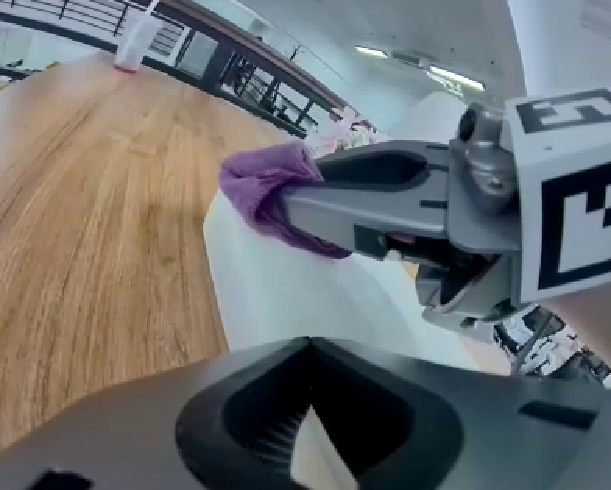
i need the depth for pixel 312,24
[inches]

151.3

What's the distance from my viewpoint to pixel 284,205 (inches)?

5.6

Estimate the distance between the camera and pixel 237,345. [inches]

6.2

What is the distance between the camera and pixel 451,300 (inches)?

4.2

Judging by depth only, is pixel 281,147 nearer to the viewer than pixel 494,217? Reply YES or NO.

NO

Estimate the camera's range to pixel 321,188. [inches]

5.3

Please compute the straight-line distance between pixel 281,147 and pixel 321,188. [inches]

1.5

